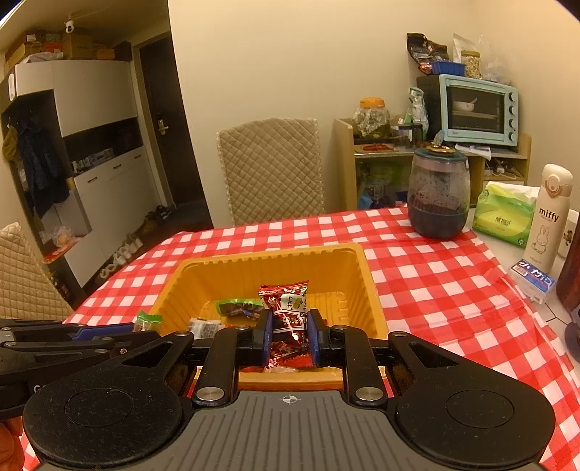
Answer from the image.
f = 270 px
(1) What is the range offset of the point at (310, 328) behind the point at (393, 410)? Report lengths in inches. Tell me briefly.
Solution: Just about 2.6 inches.
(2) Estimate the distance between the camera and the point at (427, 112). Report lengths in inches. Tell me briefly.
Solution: That's 40.5 inches.
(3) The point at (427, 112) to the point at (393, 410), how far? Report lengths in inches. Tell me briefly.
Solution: About 53.0 inches.
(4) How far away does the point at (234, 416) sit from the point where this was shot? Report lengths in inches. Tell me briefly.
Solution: It's about 1.9 inches away.
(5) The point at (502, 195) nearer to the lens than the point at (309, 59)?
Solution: yes
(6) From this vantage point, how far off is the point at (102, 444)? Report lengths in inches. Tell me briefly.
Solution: Around 1.3 inches.
